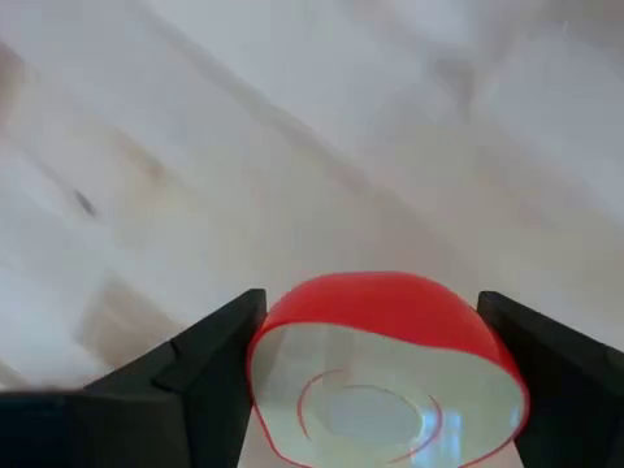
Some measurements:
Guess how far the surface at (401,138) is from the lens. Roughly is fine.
6 inches
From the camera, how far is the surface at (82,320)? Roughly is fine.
7 inches
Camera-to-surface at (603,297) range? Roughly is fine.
6 inches
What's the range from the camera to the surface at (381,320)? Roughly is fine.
3 inches
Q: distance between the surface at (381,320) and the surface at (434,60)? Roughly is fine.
4 inches
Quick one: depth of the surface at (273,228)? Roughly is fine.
7 inches
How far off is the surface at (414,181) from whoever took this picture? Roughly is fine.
6 inches
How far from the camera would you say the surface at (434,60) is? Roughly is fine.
6 inches
